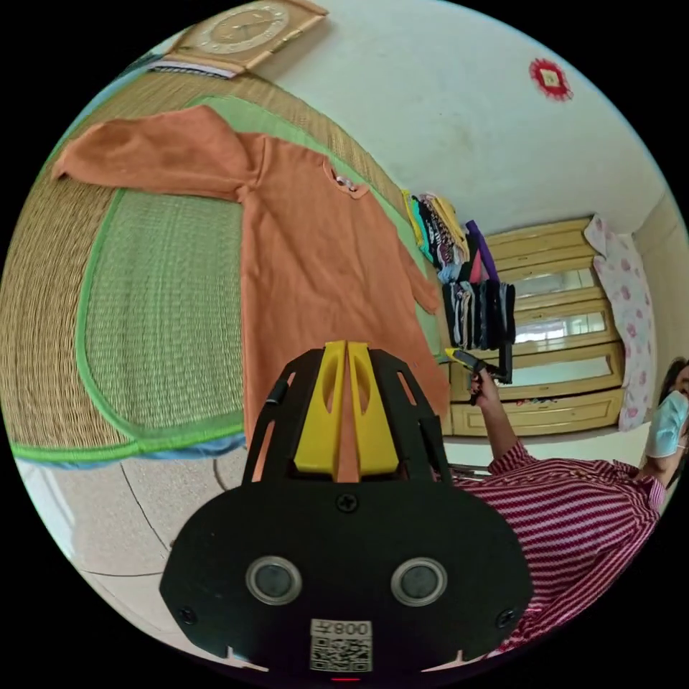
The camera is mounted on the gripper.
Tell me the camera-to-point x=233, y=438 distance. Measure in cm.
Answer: 19.0 centimeters.
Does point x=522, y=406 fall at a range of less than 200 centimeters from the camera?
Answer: Yep.
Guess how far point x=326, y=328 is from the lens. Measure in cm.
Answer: 31.2 centimeters.
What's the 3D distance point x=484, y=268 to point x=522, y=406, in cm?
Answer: 105.0 centimeters.
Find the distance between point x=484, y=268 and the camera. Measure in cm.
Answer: 103.1 centimeters.
